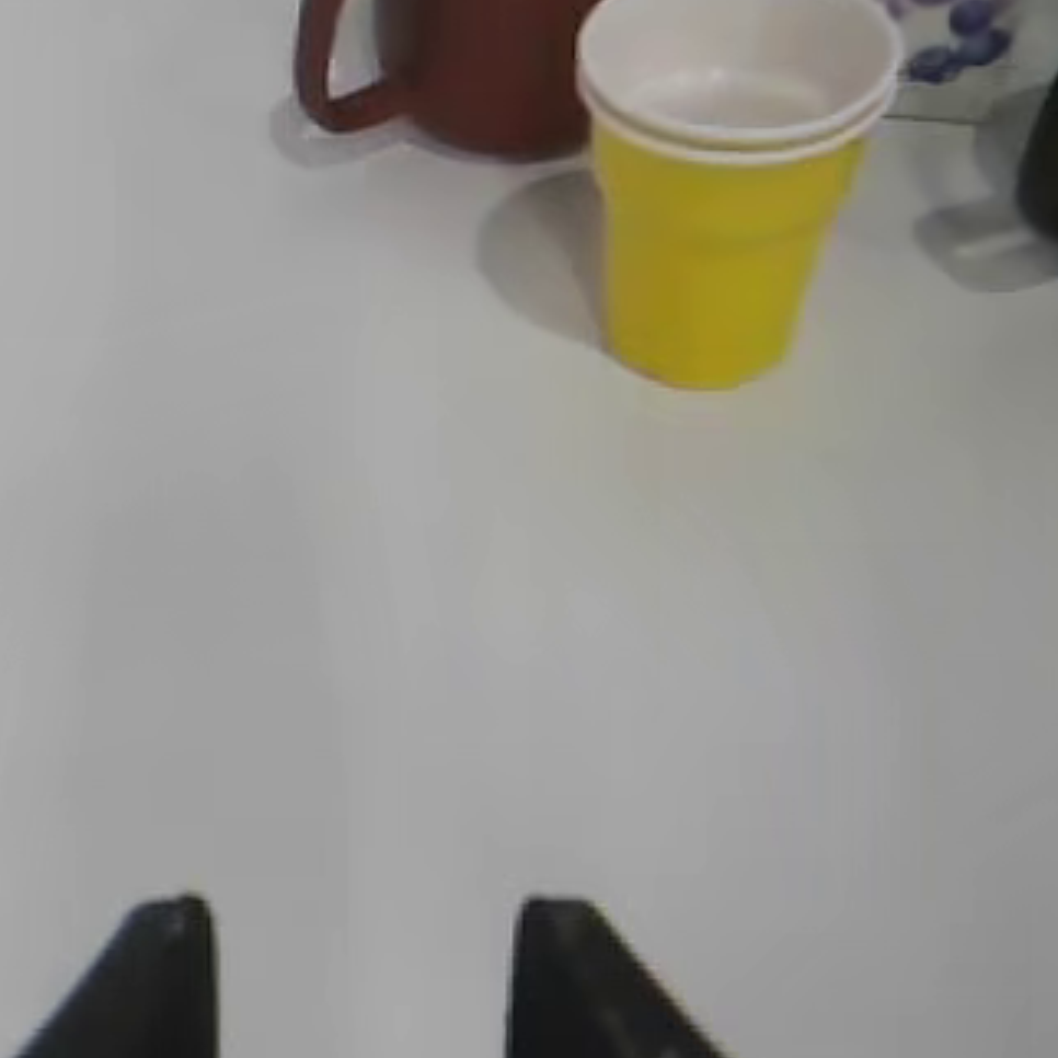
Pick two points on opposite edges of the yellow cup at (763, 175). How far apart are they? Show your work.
Physical size ≈ 5.9 cm
Opposite edges: (596, 175), (855, 175)
Apparent size = 855 − 596 = 259 px
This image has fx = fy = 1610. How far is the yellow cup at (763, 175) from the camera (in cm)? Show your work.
Depth = focal length × physical size ÷ apparent size = 1610 × 5.9 ÷ 259 = 36.7 cm
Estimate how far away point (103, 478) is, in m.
0.40
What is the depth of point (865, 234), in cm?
44.9
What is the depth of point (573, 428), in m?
0.41
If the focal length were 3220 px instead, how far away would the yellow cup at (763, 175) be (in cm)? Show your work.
Depth = focal length × physical size ÷ apparent size = 3220 × 5.9 ÷ 259 = 73.4 cm
